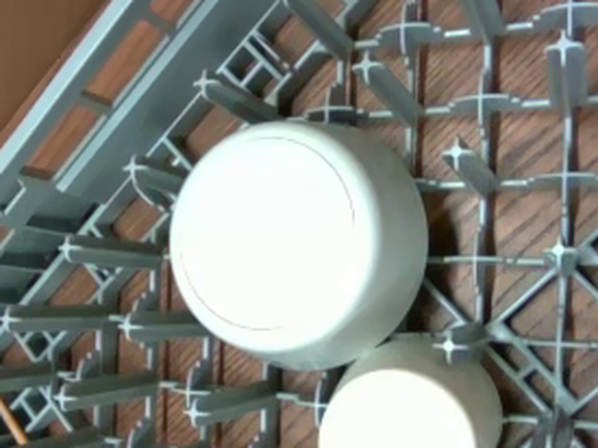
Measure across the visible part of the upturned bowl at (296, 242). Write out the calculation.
Physical span ≈ 11.3 cm
Edge pixels: (170, 246), (427, 246)
Apparent span = 427 - 170 = 257 px
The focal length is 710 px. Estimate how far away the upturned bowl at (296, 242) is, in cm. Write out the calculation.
Depth = focal length · physical span / apparent span = 710 · 11.3 / 257 = 31.2 cm
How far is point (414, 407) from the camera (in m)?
0.255
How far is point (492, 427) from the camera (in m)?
0.293
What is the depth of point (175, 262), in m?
0.318
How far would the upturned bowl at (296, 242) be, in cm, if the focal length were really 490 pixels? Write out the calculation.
Depth = focal length · physical span / apparent span = 490 · 11.3 / 257 = 21.5 cm
